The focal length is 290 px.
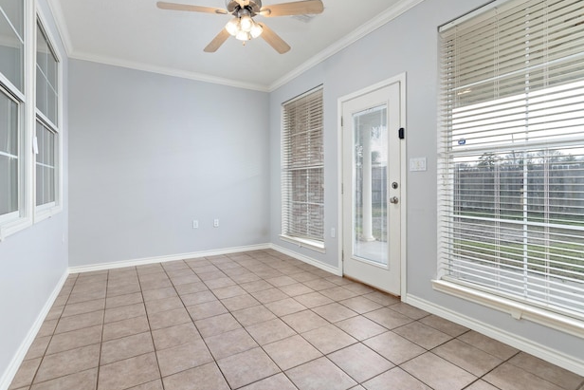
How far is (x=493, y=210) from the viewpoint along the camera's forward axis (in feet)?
7.12

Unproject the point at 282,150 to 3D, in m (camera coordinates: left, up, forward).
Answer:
(0.15, 0.72, 4.72)

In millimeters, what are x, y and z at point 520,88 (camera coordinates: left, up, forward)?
(-1558, 723, 2013)

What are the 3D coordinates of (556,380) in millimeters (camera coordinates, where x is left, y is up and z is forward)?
(-1492, -1045, 1663)

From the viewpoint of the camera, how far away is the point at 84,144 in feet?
12.0

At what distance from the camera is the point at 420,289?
258 cm

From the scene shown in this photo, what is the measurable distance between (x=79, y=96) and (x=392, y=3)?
3724 mm

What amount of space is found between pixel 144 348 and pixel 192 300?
2.72 feet

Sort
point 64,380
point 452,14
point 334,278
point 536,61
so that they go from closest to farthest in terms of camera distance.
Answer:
point 64,380
point 536,61
point 452,14
point 334,278

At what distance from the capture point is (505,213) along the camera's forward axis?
2.10m

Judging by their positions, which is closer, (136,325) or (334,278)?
(136,325)

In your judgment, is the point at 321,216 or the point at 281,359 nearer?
the point at 281,359

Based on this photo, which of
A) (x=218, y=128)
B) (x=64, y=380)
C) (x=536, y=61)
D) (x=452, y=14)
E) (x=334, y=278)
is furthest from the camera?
(x=218, y=128)

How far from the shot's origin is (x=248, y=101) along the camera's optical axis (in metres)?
4.84

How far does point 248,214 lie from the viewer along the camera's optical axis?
4.87 meters

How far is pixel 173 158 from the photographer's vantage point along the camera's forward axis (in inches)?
166

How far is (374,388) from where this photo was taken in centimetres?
158

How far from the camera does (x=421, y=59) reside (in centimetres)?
255

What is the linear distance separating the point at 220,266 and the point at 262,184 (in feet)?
5.31

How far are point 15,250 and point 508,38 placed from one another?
3534mm

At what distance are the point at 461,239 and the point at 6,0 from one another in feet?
11.3

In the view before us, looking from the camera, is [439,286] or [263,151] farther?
[263,151]

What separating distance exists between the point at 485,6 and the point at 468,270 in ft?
6.47
